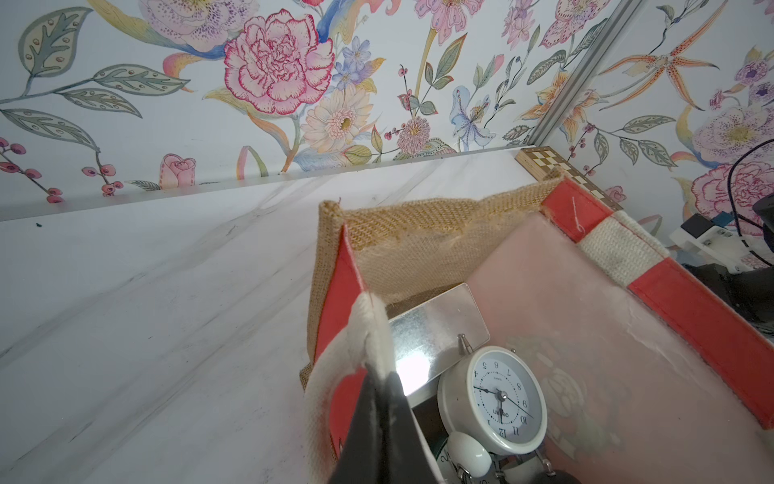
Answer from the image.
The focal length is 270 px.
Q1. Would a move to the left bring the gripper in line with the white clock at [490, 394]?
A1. no

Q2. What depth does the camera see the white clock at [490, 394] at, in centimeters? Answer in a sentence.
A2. That's 22.2 cm.

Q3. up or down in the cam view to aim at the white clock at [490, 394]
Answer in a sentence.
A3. The answer is down.

